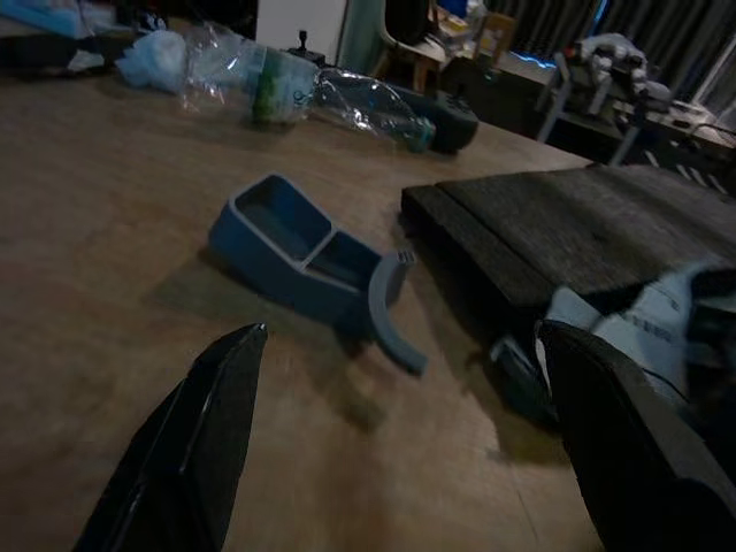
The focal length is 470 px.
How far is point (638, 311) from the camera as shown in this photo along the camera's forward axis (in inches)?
8.45

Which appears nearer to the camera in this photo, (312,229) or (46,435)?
(46,435)

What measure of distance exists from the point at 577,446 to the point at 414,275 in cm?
18.8

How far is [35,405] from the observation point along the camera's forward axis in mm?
155

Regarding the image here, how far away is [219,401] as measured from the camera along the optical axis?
0.08 meters

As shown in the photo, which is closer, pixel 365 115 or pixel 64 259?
pixel 64 259

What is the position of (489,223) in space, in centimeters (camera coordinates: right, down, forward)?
(7.3, -2.8, 28.4)

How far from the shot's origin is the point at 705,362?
0.23m

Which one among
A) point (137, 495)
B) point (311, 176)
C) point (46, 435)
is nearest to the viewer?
point (137, 495)

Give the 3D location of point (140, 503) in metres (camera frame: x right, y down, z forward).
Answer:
(-0.030, 0.030, 0.061)

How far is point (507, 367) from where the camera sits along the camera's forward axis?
0.712ft

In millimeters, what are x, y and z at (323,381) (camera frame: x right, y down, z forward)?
(-19, 46, 195)

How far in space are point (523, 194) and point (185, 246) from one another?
0.22m

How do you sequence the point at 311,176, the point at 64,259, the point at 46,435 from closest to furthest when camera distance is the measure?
the point at 46,435 → the point at 64,259 → the point at 311,176

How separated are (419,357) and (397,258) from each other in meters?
0.06

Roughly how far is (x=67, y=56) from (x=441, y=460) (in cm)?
39.2

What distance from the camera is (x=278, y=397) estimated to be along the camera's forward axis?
182 mm

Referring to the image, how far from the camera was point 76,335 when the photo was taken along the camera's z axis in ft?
0.59

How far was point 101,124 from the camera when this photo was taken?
1.057 ft

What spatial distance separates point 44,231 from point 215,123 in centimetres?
18.0

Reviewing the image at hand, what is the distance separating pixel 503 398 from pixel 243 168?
228 millimetres

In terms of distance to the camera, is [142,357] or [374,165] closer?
[142,357]

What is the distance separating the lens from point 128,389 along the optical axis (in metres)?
0.17
